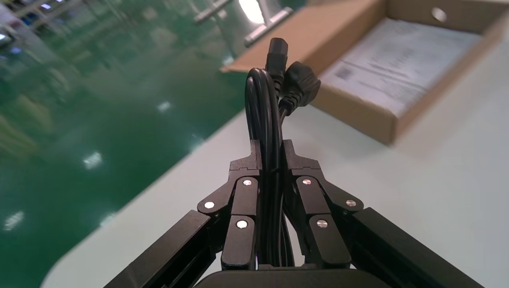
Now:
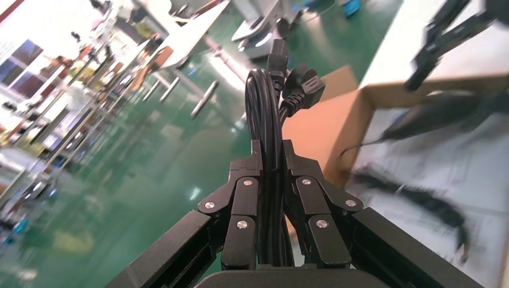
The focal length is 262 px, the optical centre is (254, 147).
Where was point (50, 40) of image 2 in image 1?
out of view
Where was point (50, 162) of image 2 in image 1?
[19, 15]
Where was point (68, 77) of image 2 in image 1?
out of view
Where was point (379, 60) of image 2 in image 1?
out of view
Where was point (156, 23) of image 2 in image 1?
out of view
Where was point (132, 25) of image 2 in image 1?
out of view
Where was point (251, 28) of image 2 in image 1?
out of view
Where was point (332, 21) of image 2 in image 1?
out of view
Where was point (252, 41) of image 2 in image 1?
out of view
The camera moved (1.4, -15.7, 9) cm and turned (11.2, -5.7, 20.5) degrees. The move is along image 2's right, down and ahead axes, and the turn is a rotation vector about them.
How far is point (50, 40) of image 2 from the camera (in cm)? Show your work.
In image 1: out of view, so can't triangulate
Depth ~ 446.4 cm
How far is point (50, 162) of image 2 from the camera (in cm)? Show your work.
In image 1: (19, 15)
Lens distortion: small
Corrected for the turn = (19, 15) rotated by (-11.2, 5.7, -20.5) degrees = (52, 154)
Shift in y = 154 - 162 = -8 px, too small to triangulate
Depth ~ 490.4 cm
